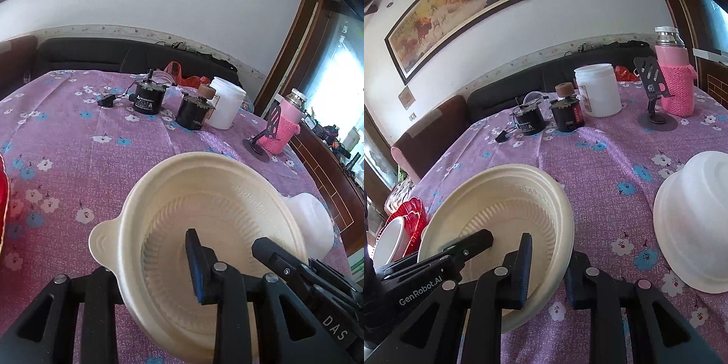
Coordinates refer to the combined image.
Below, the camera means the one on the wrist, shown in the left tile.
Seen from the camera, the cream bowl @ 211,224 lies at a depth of 14.5 cm.
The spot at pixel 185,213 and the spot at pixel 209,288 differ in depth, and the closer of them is the spot at pixel 209,288.
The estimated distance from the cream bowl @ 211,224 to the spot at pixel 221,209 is 1.7 cm.
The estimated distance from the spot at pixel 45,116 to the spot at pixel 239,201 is 32.4 cm.
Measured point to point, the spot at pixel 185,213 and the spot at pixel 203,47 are 167.2 cm apart.
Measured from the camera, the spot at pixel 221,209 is 15.0 cm away.
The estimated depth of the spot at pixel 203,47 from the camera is 121.0 cm.
